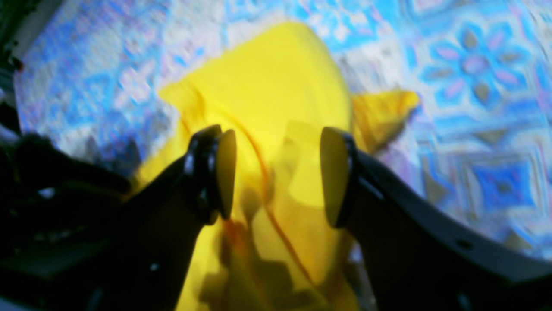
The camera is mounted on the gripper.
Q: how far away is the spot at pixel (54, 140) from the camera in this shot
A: around 35.2 cm
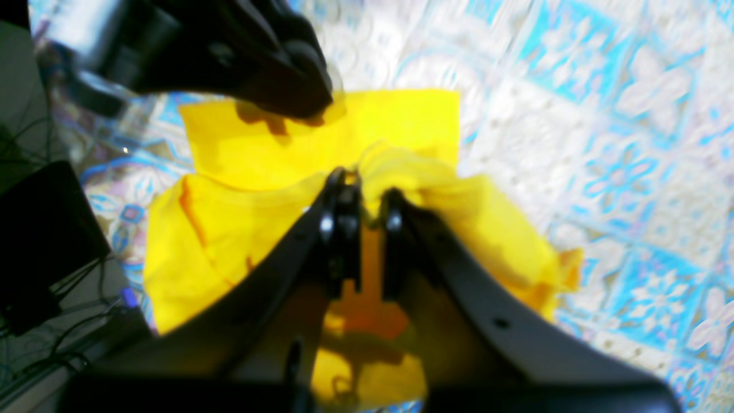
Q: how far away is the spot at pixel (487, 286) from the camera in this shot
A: around 6.7 cm
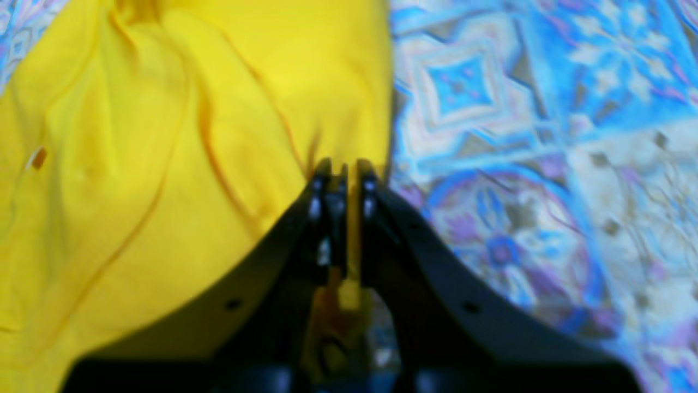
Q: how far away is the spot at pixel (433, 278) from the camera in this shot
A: around 6.4 cm
